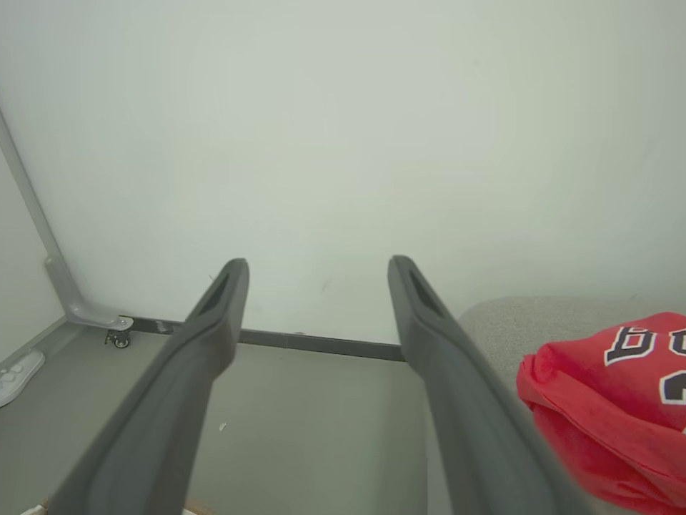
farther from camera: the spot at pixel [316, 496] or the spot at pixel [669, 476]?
The spot at pixel [316, 496]

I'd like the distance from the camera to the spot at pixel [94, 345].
89.4 cm

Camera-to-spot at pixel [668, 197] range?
56.7 cm

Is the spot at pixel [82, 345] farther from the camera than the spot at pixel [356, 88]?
Yes

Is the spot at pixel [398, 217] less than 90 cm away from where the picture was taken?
Yes

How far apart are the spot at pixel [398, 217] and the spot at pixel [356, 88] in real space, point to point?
23.1 cm

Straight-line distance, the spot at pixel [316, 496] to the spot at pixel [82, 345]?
76.4 cm

